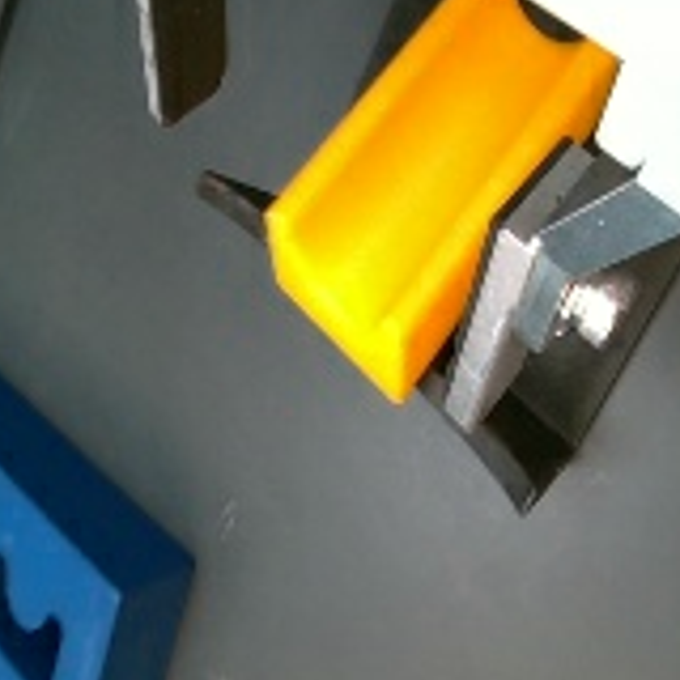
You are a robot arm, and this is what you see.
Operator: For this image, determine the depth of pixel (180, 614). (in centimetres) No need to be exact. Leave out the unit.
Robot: 30
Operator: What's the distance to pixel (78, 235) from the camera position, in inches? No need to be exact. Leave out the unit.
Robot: 13
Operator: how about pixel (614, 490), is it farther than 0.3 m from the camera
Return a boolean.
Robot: False
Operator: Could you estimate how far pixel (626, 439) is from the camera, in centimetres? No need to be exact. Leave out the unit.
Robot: 22
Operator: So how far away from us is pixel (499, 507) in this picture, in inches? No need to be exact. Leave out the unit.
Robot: 9
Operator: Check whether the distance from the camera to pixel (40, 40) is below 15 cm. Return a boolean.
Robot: False
